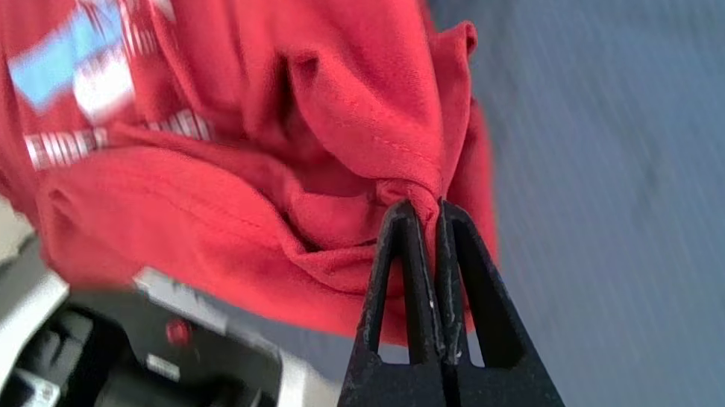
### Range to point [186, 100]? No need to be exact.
20 centimetres.

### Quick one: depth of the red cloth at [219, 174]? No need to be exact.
18 centimetres.

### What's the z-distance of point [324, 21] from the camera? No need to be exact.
18 centimetres.

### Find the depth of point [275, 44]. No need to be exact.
18 centimetres.

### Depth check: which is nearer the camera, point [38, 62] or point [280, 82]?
Point [280, 82].

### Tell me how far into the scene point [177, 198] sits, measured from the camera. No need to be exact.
18 centimetres.

